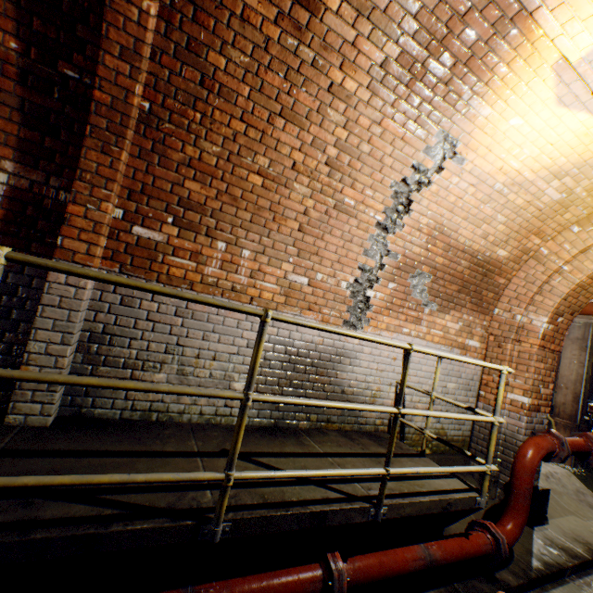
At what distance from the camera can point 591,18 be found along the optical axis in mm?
2088

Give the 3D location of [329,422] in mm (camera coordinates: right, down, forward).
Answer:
(412, 1584, 3713)

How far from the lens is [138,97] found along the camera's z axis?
231cm

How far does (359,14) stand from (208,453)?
145 inches

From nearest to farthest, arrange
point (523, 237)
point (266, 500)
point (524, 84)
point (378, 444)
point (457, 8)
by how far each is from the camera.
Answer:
point (266, 500) → point (457, 8) → point (524, 84) → point (378, 444) → point (523, 237)

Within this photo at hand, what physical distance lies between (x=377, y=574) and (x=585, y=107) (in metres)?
4.53

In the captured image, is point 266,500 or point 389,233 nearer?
point 266,500

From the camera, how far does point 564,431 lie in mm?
12125

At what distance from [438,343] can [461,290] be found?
0.90 meters

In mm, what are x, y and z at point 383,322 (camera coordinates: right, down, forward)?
(1176, 358, 4023)

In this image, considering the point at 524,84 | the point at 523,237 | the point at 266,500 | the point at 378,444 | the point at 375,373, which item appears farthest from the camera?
the point at 523,237

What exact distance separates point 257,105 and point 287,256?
4.77 feet

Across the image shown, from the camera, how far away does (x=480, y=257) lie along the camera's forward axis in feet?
14.5

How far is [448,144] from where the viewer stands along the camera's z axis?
320cm

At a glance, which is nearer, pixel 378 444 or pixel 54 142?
pixel 54 142

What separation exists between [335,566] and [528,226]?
474 cm

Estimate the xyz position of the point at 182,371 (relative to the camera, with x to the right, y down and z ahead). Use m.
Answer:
(-1.12, 0.74, 2.93)

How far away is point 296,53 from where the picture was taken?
2463mm

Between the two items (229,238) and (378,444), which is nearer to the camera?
(229,238)

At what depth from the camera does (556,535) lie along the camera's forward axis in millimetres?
4090

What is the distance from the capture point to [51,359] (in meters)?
2.29

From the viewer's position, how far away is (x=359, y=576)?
2205 mm

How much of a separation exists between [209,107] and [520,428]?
580cm
